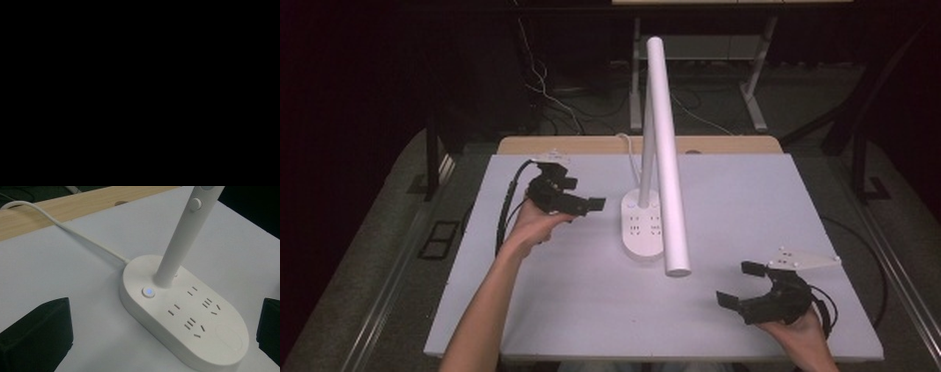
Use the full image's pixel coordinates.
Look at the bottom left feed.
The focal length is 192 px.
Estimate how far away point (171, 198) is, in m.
0.459
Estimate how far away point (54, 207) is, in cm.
36.4
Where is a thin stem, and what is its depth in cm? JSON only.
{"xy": [181, 235], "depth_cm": 18.3}
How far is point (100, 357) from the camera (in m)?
0.202
